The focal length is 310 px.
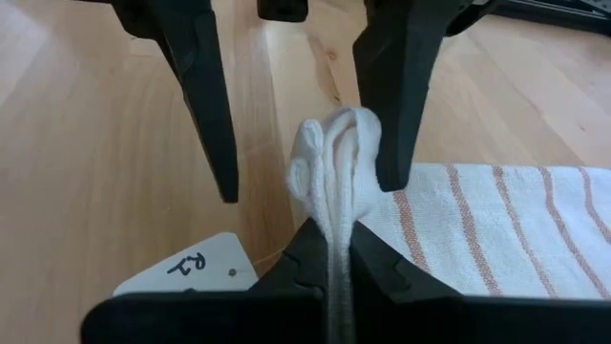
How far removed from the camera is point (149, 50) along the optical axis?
8.19 inches

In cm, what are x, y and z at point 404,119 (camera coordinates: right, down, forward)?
(3.1, -1.7, 9.9)

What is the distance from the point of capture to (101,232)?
0.12 m

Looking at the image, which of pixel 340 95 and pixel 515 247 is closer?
pixel 515 247

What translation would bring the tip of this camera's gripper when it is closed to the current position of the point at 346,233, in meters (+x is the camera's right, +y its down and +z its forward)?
(0.000, -0.002, -0.022)

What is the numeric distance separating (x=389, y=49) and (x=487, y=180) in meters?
0.14

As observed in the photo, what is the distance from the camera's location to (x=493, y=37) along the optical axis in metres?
0.36

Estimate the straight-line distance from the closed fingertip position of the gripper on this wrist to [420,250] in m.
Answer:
0.07

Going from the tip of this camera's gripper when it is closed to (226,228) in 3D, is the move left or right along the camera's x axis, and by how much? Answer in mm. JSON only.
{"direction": "left", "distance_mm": 47}

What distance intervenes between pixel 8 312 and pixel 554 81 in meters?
0.45

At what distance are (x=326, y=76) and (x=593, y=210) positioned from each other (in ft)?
0.67

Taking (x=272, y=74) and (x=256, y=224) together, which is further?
(x=272, y=74)

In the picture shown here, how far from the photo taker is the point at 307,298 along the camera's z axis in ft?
0.12

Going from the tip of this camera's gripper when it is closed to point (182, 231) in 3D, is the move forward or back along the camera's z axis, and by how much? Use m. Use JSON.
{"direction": "forward", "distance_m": 0.024}

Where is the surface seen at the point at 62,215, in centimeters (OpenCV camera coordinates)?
(-10.1, 1.7, 12.6)

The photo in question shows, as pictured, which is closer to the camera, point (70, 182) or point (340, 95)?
point (70, 182)

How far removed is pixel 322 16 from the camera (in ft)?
0.98

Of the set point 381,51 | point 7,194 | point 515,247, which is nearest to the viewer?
point 381,51

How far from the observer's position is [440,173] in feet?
0.63

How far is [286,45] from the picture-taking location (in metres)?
0.25

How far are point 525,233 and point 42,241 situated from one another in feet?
0.78

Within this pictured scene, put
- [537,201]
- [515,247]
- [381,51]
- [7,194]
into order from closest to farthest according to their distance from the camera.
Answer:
[381,51] < [7,194] < [515,247] < [537,201]

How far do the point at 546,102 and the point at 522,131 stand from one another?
0.07 metres

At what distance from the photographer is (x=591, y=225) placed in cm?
19.3

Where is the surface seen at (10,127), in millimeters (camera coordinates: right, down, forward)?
(-142, -22, 147)

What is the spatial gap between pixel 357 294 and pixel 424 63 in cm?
6.9

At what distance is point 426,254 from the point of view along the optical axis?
152 millimetres
